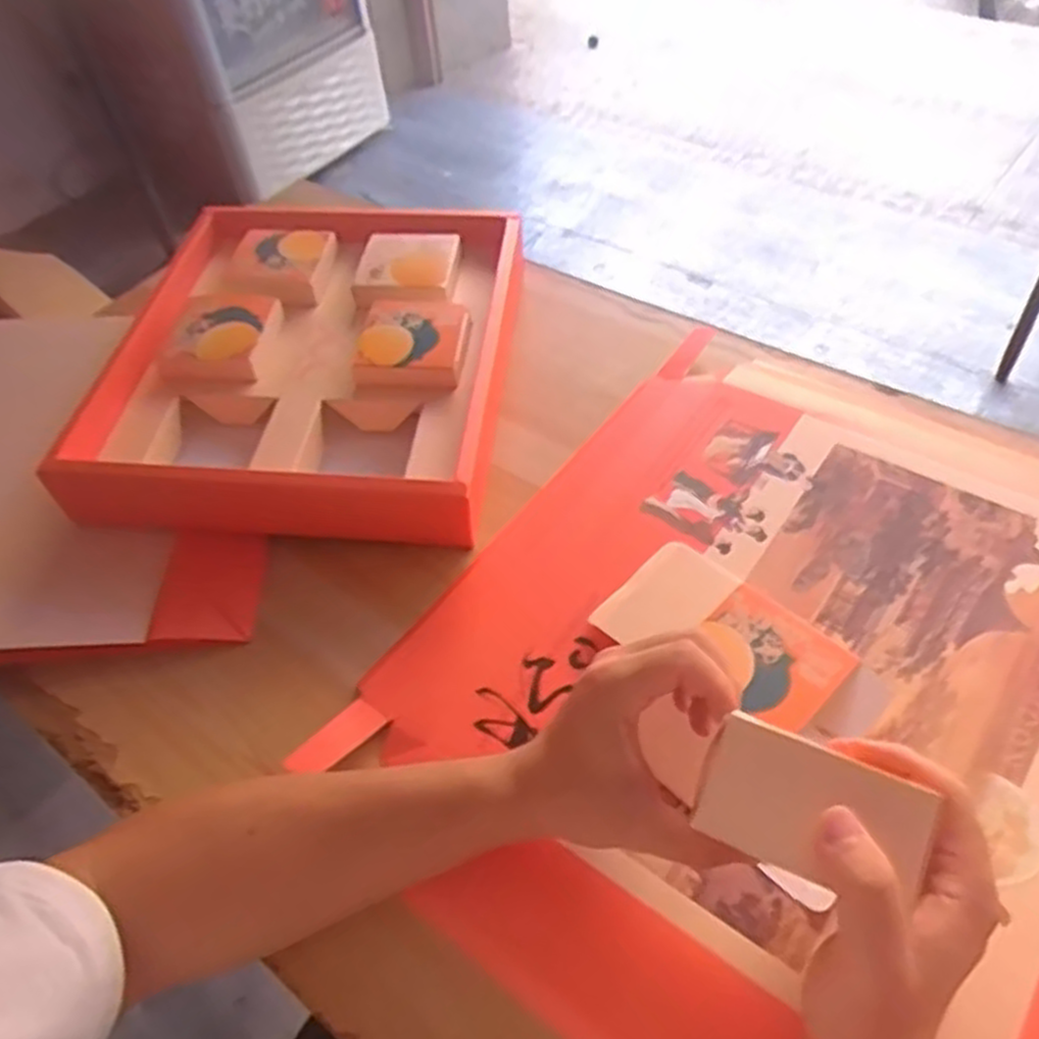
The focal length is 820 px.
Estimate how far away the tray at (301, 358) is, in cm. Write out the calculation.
Edge pixels: (39, 468), (488, 468)
Physical size ≈ 38.2 cm
Size in pixels = 488 - 39 = 449 px
Distance = focal length × physical size / size in pixels = 820 × 38.2 / 449 = 69.8 cm
